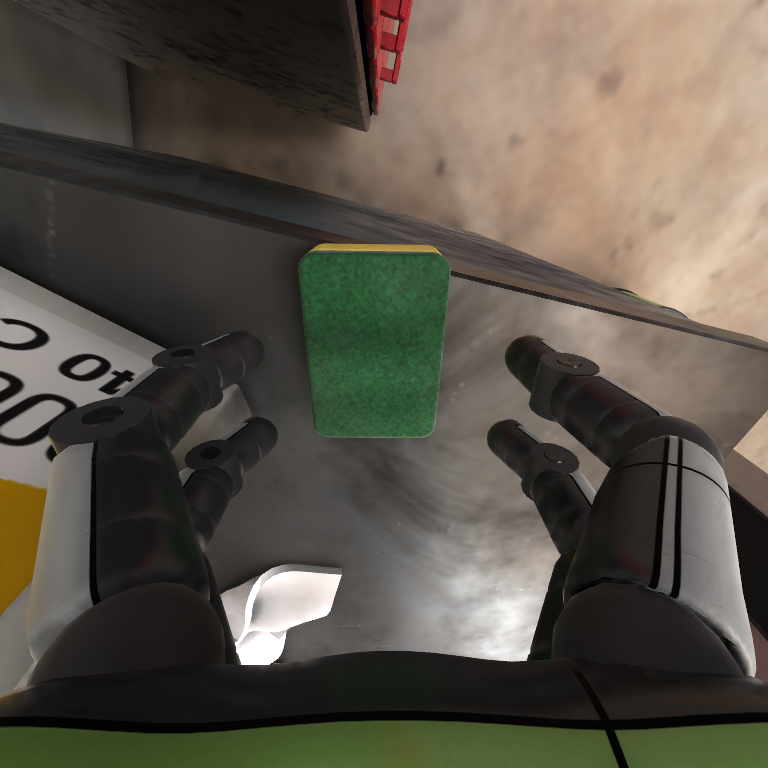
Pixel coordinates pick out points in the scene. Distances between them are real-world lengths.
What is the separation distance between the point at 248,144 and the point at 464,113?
52.1 cm

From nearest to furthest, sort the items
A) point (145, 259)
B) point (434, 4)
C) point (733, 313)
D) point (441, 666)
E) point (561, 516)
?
point (441, 666)
point (561, 516)
point (145, 259)
point (434, 4)
point (733, 313)

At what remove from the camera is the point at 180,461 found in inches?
5.41

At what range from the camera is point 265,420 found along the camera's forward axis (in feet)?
0.46

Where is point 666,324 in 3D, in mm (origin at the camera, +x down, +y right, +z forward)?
(-33, 157, 194)

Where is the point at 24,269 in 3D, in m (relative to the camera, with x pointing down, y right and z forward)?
(-0.058, -0.181, 0.176)

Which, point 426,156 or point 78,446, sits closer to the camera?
point 78,446

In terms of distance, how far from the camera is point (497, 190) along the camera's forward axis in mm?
898

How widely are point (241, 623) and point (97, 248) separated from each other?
285mm

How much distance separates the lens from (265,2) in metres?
0.26

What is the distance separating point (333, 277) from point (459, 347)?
85 millimetres

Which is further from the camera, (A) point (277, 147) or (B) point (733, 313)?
(B) point (733, 313)

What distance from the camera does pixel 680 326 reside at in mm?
196

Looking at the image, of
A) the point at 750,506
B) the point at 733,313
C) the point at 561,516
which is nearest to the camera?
the point at 561,516

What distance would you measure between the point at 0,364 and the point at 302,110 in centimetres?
75.2

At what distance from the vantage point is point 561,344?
0.649 feet

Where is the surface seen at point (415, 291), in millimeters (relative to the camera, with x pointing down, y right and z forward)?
(-40, 14, 151)

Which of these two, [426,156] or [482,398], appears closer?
[482,398]

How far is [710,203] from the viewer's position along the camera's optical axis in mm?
917

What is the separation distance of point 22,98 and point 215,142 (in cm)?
34.8

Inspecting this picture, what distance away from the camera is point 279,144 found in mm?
847

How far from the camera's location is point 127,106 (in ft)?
2.63

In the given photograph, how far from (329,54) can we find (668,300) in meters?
1.14
